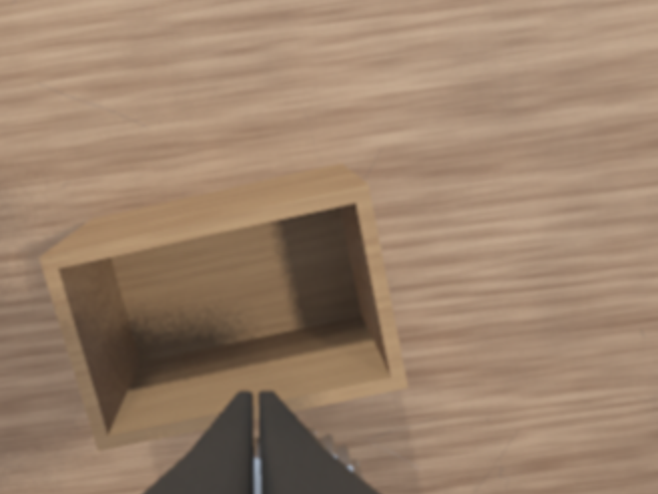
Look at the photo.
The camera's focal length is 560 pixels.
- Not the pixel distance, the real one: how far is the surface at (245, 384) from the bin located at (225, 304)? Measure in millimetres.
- roughly 40 mm
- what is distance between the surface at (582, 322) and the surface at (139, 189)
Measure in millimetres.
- roughly 188 mm
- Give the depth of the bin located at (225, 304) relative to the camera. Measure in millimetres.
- roughly 224 mm
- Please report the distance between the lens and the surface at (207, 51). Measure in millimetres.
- roughly 200 mm
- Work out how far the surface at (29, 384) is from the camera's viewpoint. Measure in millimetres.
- roughly 226 mm
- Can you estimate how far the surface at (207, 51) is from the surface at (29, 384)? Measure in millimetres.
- roughly 157 mm
